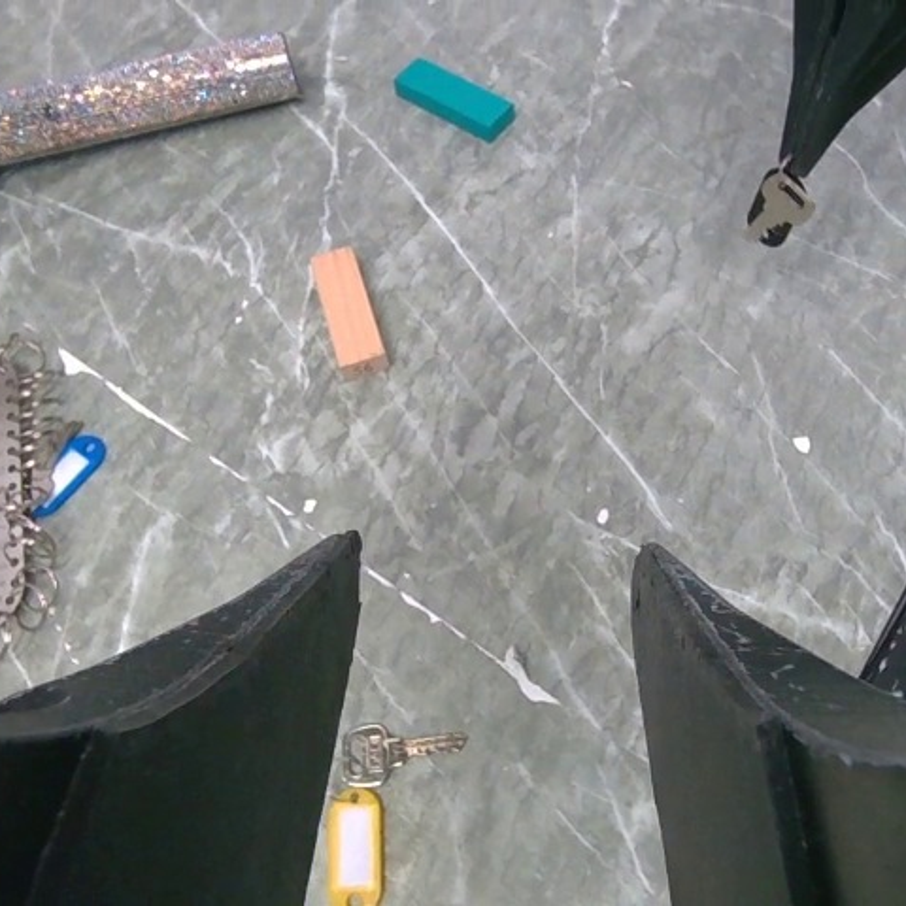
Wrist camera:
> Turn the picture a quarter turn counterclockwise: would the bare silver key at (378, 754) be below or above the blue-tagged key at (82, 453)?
above
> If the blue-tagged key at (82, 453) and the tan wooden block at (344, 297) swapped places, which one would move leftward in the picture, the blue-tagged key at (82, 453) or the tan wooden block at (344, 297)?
the tan wooden block
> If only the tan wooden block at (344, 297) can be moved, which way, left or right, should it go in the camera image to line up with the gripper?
right
